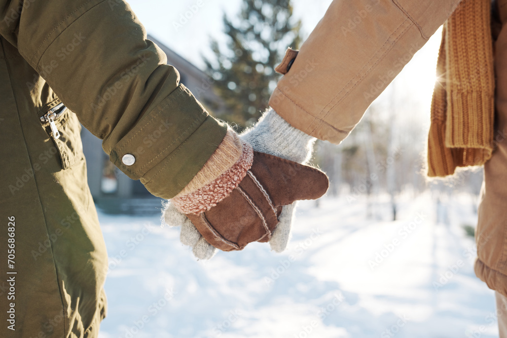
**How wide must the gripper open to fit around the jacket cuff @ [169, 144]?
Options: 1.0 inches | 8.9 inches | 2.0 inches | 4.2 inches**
4.2 inches

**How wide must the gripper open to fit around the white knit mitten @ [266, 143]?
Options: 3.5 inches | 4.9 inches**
4.9 inches

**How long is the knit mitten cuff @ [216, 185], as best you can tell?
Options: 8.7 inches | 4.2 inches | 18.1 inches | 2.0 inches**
4.2 inches

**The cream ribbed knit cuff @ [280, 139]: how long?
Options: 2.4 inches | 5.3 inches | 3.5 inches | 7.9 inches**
3.5 inches

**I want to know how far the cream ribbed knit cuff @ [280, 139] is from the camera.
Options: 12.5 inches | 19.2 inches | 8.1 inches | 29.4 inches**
19.2 inches

